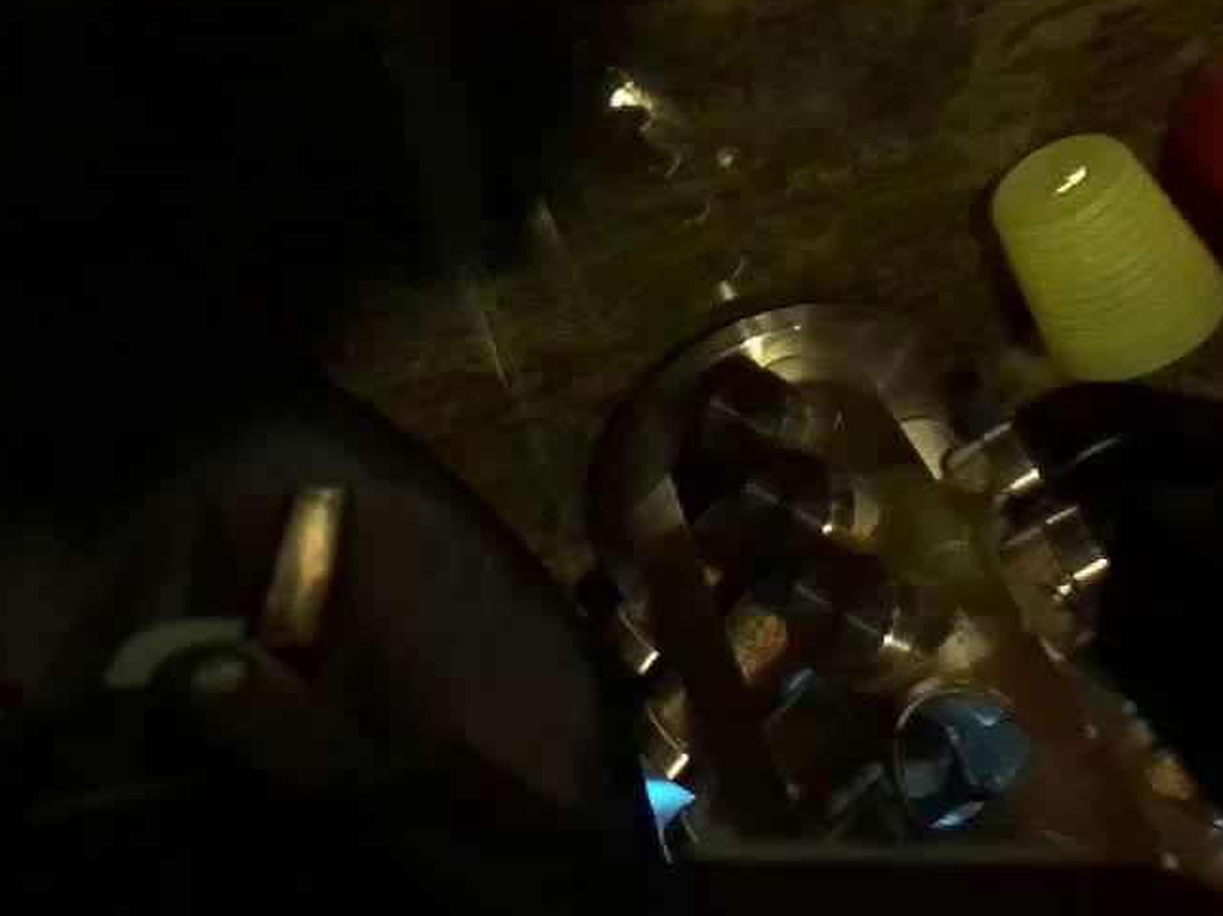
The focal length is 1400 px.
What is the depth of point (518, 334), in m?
0.613
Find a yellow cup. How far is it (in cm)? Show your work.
Pixel: (1111, 260)
Edge pixels: (1034, 150), (1169, 366)
Apparent span = √((1169 − 1034)² + (366 − 150)²) = 255 px
Physical span ≈ 10.5 cm
Distance = focal length × physical span / apparent span = 1400 × 10.5 / 255 = 57.6 cm
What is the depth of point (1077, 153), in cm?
58.4
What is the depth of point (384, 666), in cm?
62.5
